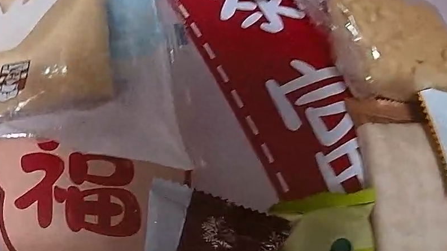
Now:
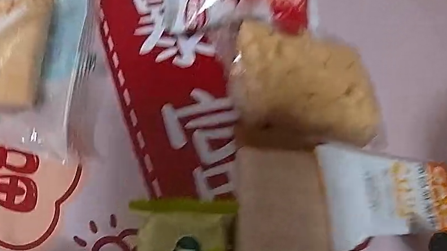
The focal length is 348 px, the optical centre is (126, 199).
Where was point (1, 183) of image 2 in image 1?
[88, 202]
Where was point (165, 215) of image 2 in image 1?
[314, 215]
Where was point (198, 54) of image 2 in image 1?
[285, 18]
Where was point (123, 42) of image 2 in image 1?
[199, 9]
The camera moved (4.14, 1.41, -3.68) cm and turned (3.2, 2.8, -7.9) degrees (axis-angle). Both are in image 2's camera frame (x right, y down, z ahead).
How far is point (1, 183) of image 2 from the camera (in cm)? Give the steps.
Same point in image 1: (88, 202)
Lens distortion: too large to triangulate
Depth by eye ≈ 17.0 cm
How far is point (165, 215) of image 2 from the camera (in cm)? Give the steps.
Same point in image 1: (314, 215)
Lens distortion: too large to triangulate
Depth by eye ≈ 15.0 cm
